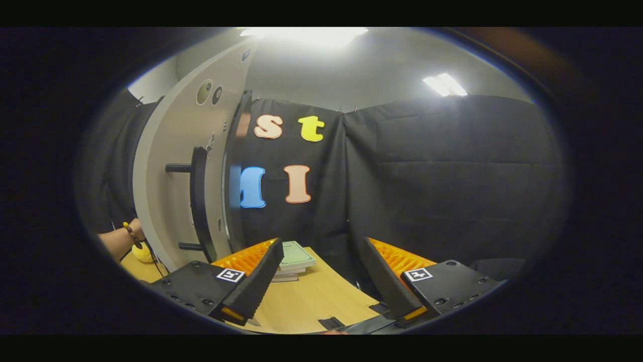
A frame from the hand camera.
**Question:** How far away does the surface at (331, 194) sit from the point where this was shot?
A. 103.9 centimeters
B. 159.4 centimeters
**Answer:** A. 103.9 centimeters

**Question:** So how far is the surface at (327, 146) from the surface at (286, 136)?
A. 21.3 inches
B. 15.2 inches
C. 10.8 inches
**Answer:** C. 10.8 inches

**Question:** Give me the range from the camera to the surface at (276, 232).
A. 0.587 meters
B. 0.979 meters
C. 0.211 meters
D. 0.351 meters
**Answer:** B. 0.979 meters

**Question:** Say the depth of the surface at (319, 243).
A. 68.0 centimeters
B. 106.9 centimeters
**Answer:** B. 106.9 centimeters

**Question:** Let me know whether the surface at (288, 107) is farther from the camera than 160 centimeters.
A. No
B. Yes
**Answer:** A. No

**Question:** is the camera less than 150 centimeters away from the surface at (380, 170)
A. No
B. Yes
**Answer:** B. Yes

